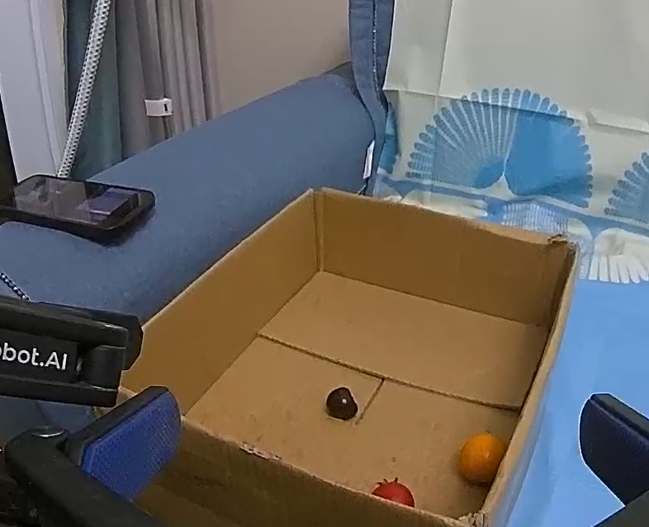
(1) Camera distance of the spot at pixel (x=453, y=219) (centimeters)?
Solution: About 59.2 centimeters
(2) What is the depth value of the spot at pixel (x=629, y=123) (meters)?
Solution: About 0.746 meters
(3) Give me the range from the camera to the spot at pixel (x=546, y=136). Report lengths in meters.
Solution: About 0.805 meters
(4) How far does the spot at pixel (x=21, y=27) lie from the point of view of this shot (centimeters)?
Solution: About 109.8 centimeters
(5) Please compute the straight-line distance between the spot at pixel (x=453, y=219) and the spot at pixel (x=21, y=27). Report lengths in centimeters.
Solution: About 100.8 centimeters
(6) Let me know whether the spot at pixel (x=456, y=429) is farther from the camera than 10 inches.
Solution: Yes
